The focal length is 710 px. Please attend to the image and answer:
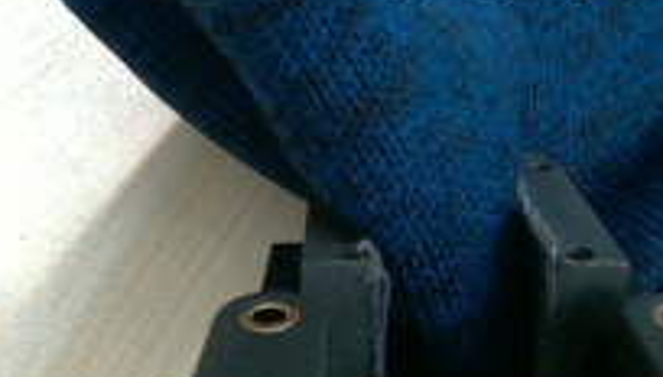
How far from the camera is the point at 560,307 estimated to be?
7.6 cm

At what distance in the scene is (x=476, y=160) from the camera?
0.286 ft

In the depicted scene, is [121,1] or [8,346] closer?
[121,1]

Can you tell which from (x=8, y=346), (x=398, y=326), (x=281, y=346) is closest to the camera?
(x=281, y=346)

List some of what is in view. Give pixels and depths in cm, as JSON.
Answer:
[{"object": "blue knit", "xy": [456, 310], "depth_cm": 8.6}]

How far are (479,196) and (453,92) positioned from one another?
1.3cm

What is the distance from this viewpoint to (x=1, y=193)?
0.432 ft

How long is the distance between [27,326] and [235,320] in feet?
0.238

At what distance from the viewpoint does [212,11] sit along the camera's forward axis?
0.257 ft

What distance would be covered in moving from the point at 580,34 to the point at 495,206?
0.178ft

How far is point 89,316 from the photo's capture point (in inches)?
5.15

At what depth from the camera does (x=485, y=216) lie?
0.087 meters

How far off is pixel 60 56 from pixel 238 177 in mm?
42

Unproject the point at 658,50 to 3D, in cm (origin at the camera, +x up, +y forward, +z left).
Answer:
(2.8, 13.6, -6.5)

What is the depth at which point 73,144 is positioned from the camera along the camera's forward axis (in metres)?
0.137

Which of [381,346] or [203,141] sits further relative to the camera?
[203,141]

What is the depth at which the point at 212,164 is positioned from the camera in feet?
0.469

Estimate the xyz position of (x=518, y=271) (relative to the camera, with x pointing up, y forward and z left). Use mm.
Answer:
(-11, 89, -24)
